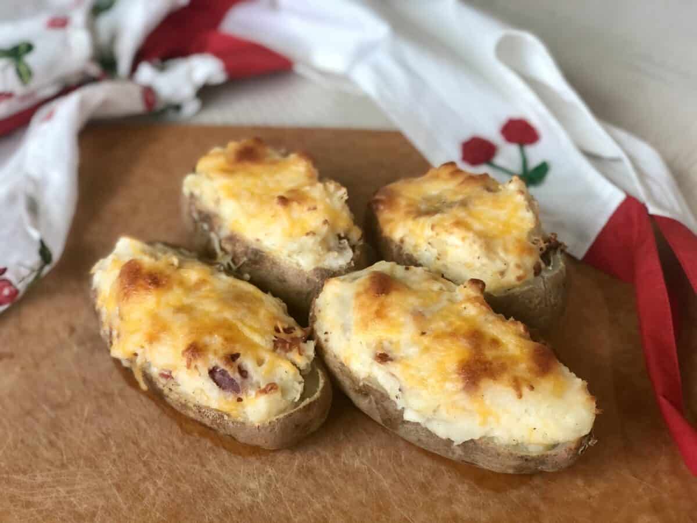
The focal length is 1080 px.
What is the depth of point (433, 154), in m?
0.54
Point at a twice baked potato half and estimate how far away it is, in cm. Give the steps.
Pixel: (450, 370)
Endpoints: (318, 297), (586, 446)
Apparent size = √((586 - 318)² + (446 - 297)²) = 307 px
Actual size ≈ 11.0 cm
Distance = focal length × actual size / apparent size = 1080 × 11.0 / 307 = 38.7 cm
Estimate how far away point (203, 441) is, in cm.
41.2
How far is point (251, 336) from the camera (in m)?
0.40
